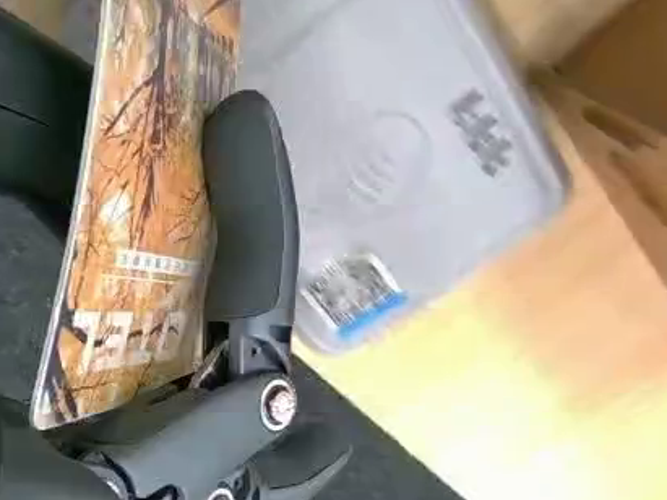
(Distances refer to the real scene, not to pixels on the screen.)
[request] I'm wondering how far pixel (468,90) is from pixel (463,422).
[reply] The distance separating pixel (463,422) and pixel (468,90) is roughly 148 millimetres.
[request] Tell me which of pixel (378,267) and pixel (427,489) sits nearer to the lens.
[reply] From the camera's viewpoint, the closer of pixel (378,267) and pixel (427,489) is pixel (378,267).
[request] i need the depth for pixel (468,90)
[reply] The camera sees pixel (468,90) at a depth of 180 millimetres.
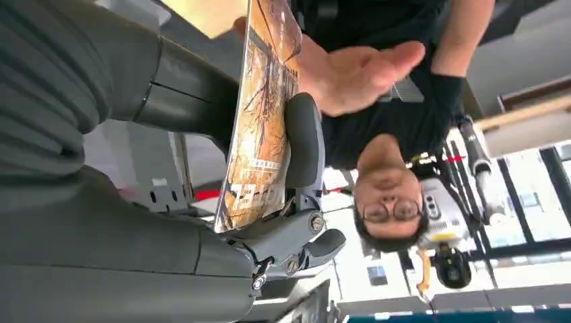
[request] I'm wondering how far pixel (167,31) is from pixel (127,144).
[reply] The distance separating pixel (127,144) and pixel (167,31) is roughly 841 millimetres.
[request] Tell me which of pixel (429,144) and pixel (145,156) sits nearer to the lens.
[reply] From the camera's viewpoint, the closer of pixel (429,144) and pixel (145,156) is pixel (429,144).
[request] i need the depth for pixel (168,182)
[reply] The camera sees pixel (168,182) at a depth of 1346 millimetres.
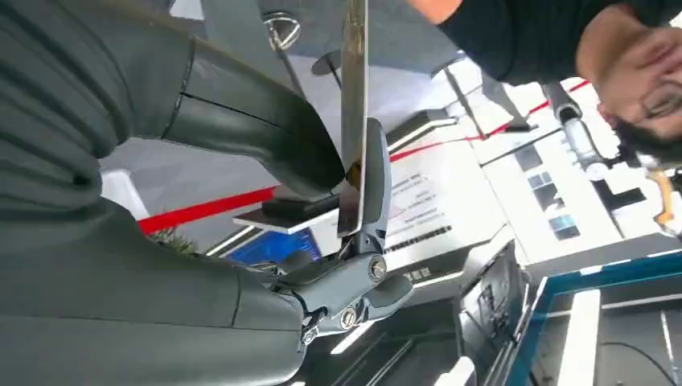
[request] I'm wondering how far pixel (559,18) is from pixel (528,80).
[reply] The distance separating pixel (528,80) and pixel (559,18) is roughly 130 millimetres.
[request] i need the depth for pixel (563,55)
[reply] The camera sees pixel (563,55) at a depth of 714 millimetres.
